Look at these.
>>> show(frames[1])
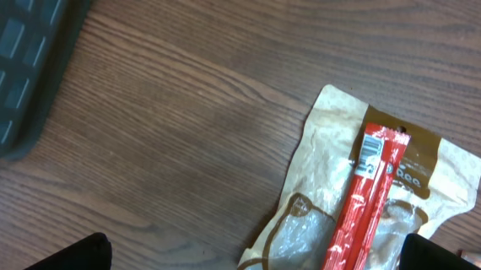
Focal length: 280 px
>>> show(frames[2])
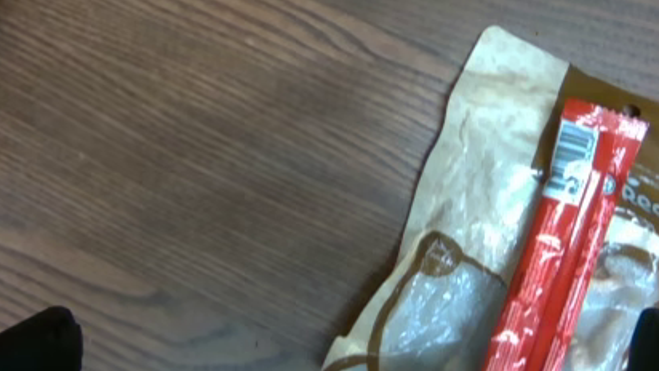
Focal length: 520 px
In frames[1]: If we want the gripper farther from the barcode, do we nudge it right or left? left
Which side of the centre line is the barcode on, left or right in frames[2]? right
